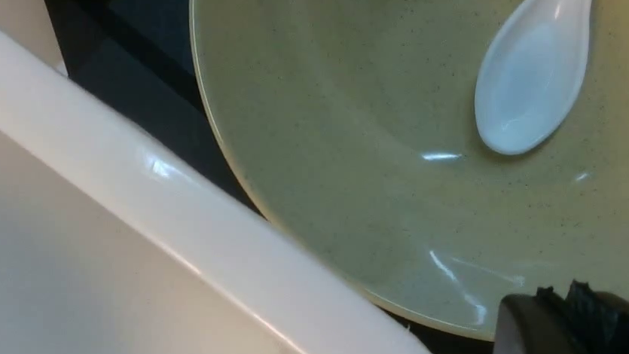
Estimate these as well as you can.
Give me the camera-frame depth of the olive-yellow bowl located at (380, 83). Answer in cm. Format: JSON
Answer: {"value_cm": 30.5}
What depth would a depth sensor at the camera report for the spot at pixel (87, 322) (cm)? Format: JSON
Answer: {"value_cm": 29.8}
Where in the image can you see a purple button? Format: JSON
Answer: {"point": null}
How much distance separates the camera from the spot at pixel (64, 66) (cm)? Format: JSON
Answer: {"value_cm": 30.8}
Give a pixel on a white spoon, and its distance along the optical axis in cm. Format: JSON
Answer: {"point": [536, 68], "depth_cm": 29.3}
